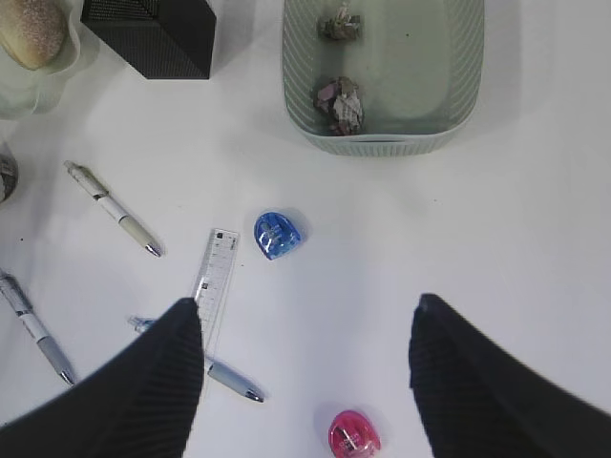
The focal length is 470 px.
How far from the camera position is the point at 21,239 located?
49.5 cm

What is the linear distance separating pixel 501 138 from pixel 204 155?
0.926 ft

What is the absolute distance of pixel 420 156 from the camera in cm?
43.2

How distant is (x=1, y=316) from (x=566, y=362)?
20.96 inches

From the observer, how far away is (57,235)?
1.598 ft

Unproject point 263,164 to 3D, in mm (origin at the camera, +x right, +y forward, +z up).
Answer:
(-43, 459, 45)

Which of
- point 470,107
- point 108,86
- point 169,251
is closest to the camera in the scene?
point 470,107

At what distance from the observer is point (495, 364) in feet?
0.28

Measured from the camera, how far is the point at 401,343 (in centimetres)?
40.6

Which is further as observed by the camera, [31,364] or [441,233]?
[31,364]

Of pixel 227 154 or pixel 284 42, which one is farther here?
pixel 227 154

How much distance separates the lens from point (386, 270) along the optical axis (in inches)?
16.52

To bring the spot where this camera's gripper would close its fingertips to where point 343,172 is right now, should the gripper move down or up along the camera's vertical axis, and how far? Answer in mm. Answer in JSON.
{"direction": "up", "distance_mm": 62}

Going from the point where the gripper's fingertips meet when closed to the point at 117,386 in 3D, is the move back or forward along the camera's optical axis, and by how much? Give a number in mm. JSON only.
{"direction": "back", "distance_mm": 43}

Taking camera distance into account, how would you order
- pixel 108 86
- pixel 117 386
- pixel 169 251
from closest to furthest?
pixel 117 386, pixel 169 251, pixel 108 86

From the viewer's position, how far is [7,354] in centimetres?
47.5

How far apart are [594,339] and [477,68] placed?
0.774 ft

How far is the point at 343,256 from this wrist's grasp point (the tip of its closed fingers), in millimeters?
310

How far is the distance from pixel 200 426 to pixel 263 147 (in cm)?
26.6

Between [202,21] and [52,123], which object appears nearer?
[202,21]

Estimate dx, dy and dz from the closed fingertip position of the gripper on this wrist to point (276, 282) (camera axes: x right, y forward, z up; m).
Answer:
(-0.028, 0.315, -0.042)

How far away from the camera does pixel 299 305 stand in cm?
42.9

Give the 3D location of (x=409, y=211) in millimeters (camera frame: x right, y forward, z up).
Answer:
(92, 425, -1)

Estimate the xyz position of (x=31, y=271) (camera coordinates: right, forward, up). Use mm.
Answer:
(-284, 486, -63)

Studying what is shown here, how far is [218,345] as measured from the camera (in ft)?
1.43

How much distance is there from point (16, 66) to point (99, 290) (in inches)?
10.48

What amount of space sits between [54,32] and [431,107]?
15.64 inches
